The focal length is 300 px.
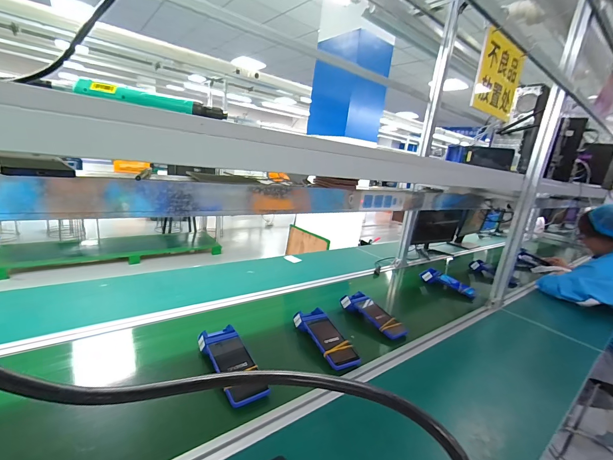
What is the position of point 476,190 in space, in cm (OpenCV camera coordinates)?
(63.2, -14.8, 111.4)

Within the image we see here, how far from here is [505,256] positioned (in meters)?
1.11

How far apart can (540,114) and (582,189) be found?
3.019ft

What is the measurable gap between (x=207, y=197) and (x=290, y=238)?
2436 mm

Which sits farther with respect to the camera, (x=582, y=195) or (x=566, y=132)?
(x=582, y=195)

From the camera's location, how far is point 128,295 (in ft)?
3.13

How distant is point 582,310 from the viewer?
127.3 centimetres

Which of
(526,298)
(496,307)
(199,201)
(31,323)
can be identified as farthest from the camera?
(526,298)

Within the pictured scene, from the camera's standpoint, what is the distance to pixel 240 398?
1.864 ft

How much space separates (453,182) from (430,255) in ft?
2.03

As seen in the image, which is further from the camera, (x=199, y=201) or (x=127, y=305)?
(x=127, y=305)

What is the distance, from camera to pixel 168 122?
1.111 ft

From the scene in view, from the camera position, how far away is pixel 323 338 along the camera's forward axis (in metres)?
0.80

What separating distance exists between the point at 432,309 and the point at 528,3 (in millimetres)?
1417

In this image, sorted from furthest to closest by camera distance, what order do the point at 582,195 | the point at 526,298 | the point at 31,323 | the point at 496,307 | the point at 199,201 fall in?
the point at 582,195 > the point at 526,298 > the point at 496,307 > the point at 31,323 > the point at 199,201

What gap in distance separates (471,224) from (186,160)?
188.2 cm

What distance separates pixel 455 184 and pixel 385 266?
20.13 inches

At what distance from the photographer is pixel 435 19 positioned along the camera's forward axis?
4.163 ft

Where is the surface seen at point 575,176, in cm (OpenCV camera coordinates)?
(138.2, -27.3, 154.0)

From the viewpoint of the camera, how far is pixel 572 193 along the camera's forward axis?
5.569 ft

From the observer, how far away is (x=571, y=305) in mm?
1300

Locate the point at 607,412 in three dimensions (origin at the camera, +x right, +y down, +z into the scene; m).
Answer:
(1.471, 0.894, 1.458)

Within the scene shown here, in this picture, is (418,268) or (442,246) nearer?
(418,268)
